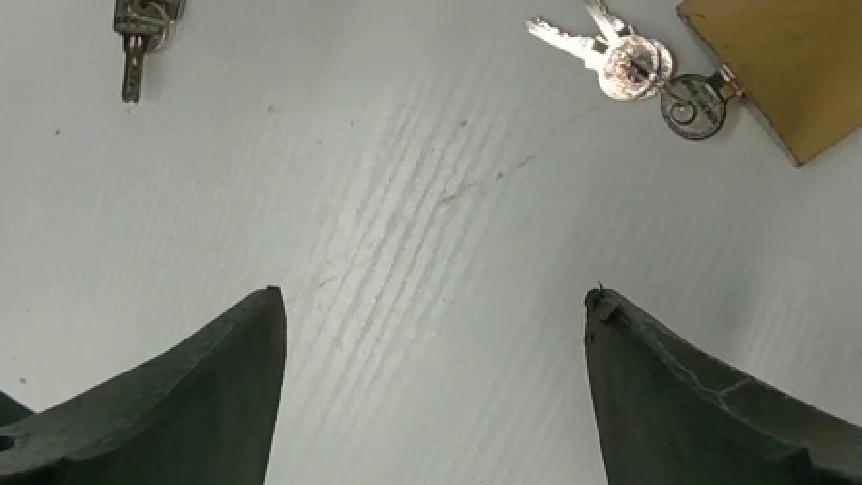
If I tell a helper to swap the brass padlock at pixel (812,35) with the small key at pixel (630,64), in which direction would they carry the brass padlock at pixel (812,35) across the image, left or right?

Left

If the camera were pointing due south, would the brass padlock at pixel (812,35) be east or west of the small key at pixel (630,64)?

West

